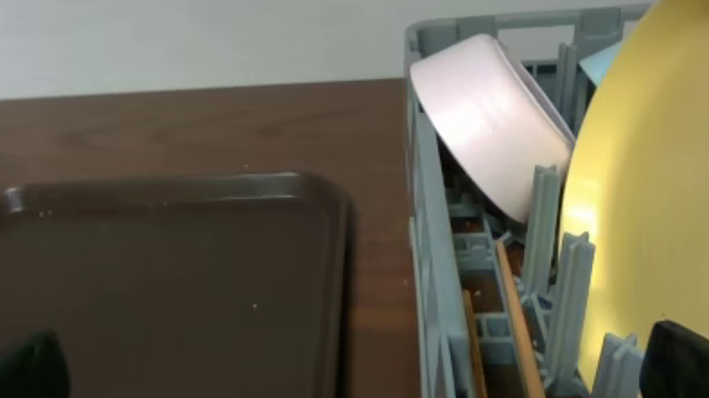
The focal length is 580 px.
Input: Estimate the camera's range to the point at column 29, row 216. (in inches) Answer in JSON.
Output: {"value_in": 17.2}
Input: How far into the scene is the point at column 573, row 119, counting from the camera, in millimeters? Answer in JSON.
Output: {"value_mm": 436}
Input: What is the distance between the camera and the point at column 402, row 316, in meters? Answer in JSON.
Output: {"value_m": 0.329}
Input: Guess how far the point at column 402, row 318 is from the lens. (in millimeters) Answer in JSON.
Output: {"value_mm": 329}
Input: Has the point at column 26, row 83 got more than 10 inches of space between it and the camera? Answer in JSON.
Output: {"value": true}
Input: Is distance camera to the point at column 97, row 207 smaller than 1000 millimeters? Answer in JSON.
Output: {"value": true}
